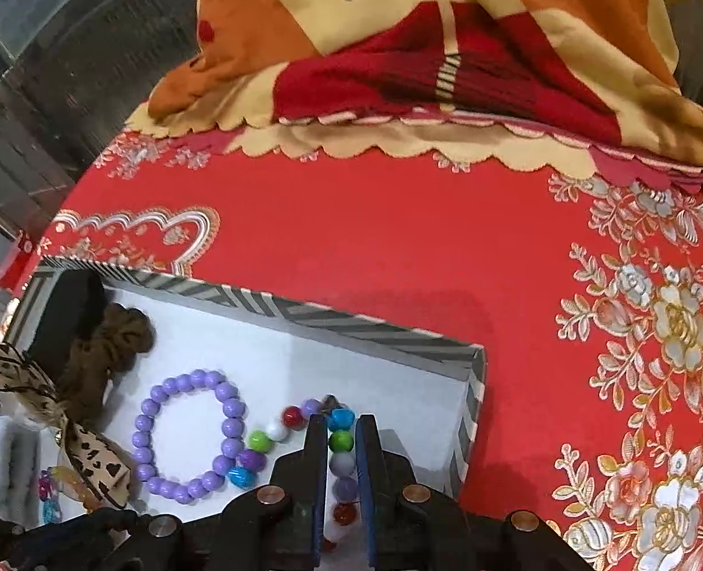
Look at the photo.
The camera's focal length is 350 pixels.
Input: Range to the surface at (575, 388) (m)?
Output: 0.129 metres.
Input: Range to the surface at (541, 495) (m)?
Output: 0.109 metres.
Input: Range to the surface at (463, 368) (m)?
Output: 0.123 metres.
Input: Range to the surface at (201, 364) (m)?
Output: 0.164 metres.
